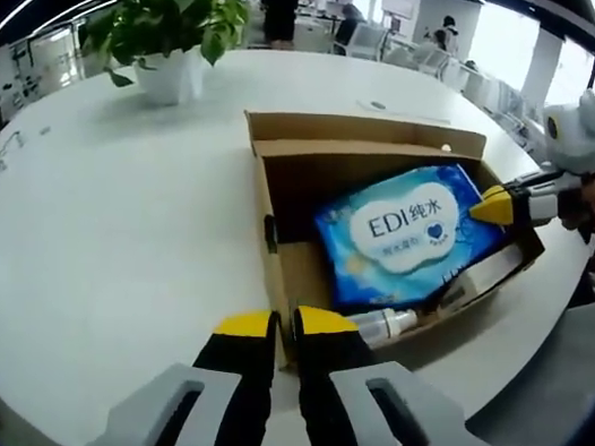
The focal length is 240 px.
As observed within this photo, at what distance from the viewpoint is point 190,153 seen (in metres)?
0.322

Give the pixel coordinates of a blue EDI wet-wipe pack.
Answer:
(401, 230)

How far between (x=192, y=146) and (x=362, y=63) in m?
0.869

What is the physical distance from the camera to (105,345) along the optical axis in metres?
0.146

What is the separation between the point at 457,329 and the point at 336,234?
0.570ft

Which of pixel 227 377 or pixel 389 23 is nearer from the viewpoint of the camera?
pixel 227 377

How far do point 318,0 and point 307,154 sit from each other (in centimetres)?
451.2

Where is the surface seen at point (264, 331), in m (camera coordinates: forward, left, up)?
(0.086, 0.013, -0.042)

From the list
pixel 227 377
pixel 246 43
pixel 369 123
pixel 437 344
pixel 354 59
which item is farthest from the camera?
pixel 246 43

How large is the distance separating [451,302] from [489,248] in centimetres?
6.2

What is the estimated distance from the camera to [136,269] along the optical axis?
20.1 centimetres

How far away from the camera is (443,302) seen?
19.7cm

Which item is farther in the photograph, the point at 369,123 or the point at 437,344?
the point at 369,123

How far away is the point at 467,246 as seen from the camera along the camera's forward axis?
177mm

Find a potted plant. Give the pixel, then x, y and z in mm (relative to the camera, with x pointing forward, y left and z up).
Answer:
(173, 29), at (271, 214, 332)

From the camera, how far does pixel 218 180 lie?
0.291m

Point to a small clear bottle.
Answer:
(384, 325)

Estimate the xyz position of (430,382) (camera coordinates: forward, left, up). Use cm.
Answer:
(16.1, -12.5, -15.2)

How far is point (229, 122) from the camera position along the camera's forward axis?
15.17 inches

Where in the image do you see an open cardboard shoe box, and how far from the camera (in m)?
[364,138], 0.357 m

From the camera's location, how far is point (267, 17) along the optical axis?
6.155 feet
